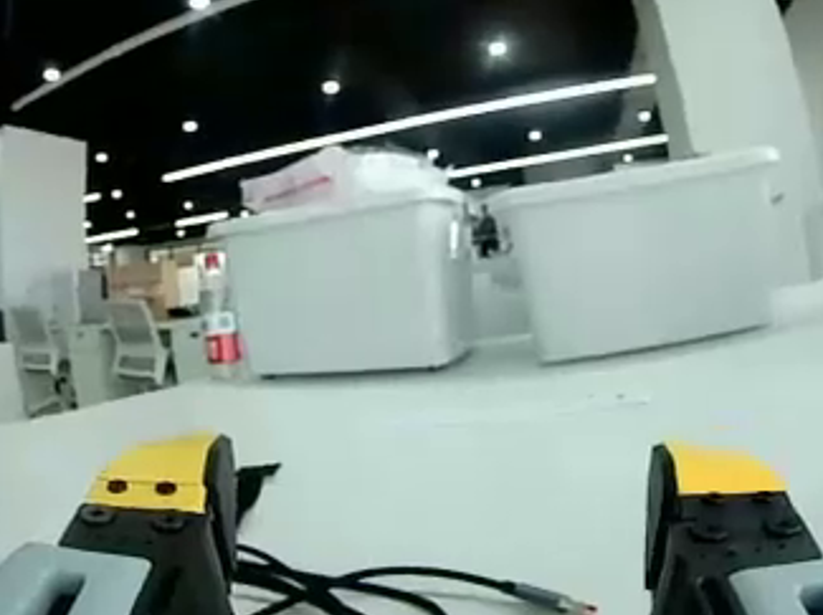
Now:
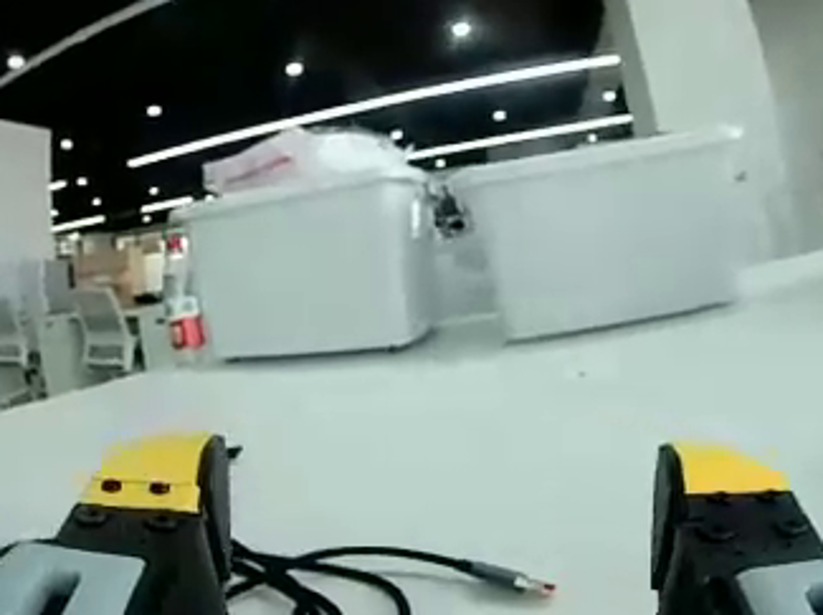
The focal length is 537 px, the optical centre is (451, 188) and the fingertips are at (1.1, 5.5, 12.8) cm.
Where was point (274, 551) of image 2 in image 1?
[315, 569]
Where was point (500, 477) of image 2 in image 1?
[541, 499]
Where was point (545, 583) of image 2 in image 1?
[587, 605]
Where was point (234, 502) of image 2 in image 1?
[260, 513]
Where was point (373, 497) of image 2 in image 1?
[414, 517]
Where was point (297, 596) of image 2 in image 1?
out of view
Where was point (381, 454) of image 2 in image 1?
[421, 474]
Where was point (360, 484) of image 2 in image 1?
[401, 504]
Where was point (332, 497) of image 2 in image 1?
[373, 517]
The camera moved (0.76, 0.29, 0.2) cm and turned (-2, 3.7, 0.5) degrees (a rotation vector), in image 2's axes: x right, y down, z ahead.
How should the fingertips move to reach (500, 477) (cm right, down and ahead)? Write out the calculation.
In image 1: (541, 499)
Lens distortion: too large to triangulate
Depth by eye ≈ 27.3 cm
Right of the camera ≈ 2.7 cm
Down from the camera ≈ 16.4 cm
Offset = (right, down, depth) − fingertips = (2.7, 16.4, 27.3) − (1.1, 5.5, 12.8) = (1.6, 10.9, 14.5) cm
Between the fingers? no
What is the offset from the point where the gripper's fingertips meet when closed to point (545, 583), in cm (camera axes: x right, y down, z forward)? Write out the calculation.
In image 1: (587, 605)
Lens distortion: too large to triangulate
Depth by eye ≈ 15.0 cm
Right of the camera ≈ 3.3 cm
Down from the camera ≈ 14.0 cm
Offset = (right, down, depth) − fingertips = (3.3, 14.0, 15.0) − (1.1, 5.5, 12.8) = (2.2, 8.5, 2.2) cm
Between the fingers? no
